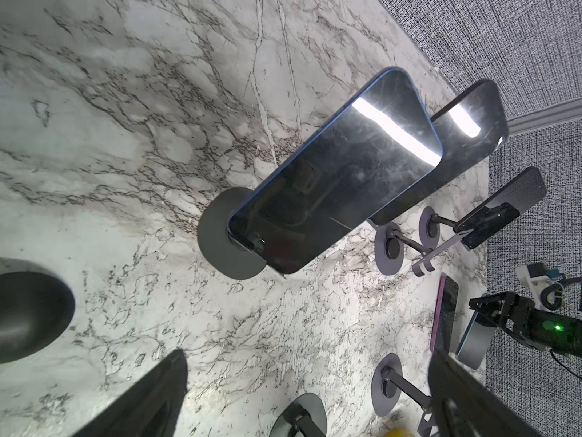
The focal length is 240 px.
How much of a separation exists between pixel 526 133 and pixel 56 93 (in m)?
0.990

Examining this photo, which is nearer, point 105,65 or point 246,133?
point 105,65

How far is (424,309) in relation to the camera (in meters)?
0.447

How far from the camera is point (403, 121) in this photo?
14.1 centimetres

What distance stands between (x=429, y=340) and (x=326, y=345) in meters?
0.280

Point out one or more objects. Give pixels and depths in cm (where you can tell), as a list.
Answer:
- black dome [7, 317]
- upright phone [337, 170]: 15.3 cm

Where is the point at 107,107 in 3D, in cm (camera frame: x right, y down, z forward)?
(-13.4, -7.6, 18.8)

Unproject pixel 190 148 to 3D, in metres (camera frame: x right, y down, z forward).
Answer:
(-0.087, -0.057, 0.220)

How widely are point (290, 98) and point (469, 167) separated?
7.87 inches

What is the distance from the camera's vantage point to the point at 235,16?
24.9cm

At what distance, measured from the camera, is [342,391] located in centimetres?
31.5

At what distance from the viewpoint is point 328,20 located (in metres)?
0.325

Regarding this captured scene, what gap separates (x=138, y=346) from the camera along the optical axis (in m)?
0.192

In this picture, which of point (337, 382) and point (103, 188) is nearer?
point (103, 188)

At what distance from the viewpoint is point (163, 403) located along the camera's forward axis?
0.081 m

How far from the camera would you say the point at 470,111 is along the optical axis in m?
0.198

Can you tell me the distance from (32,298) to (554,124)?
1.035 meters

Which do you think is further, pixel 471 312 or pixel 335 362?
pixel 471 312
